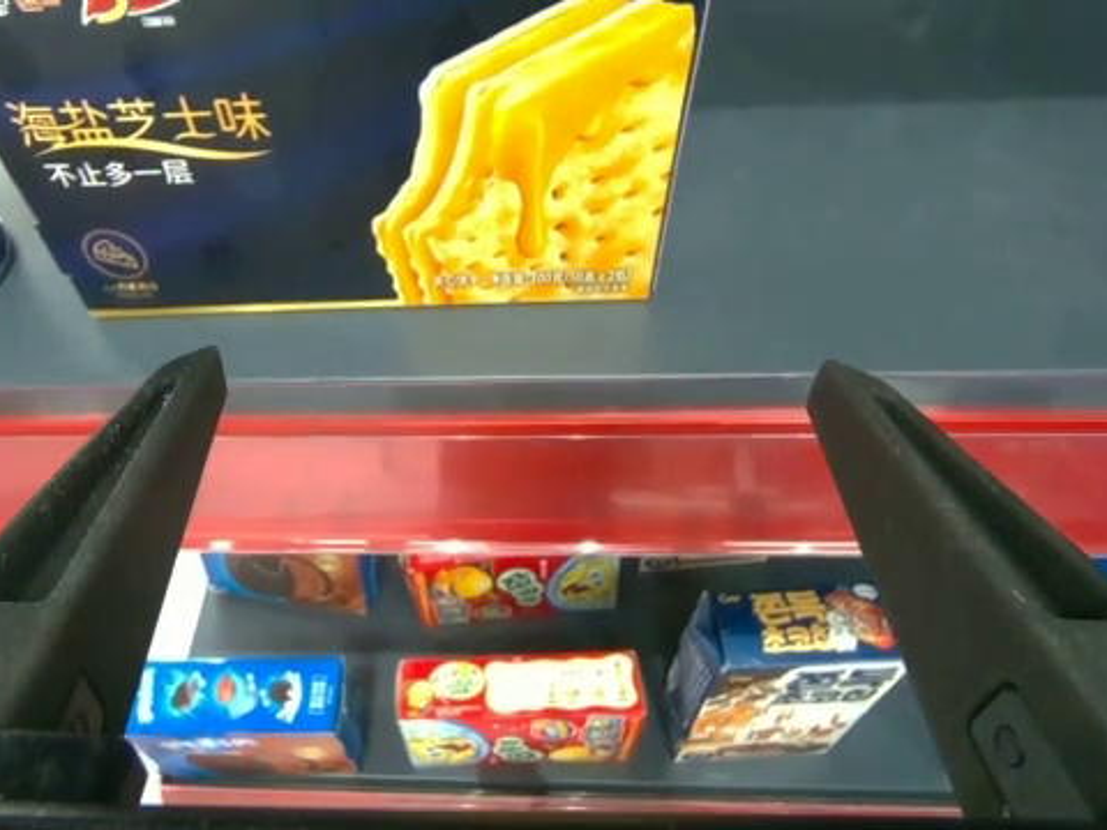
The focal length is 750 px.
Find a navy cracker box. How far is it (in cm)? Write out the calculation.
Pixel: (289, 153)
Edge pixels: (3, 157), (674, 157)
Apparent span = 674 − 3 = 671 px
True span ≈ 16.5 cm
Depth = focal length × true span / apparent span = 750 × 16.5 / 671 = 18.4 cm
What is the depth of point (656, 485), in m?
0.204
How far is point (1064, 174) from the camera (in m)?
0.236
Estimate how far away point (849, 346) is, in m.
0.199
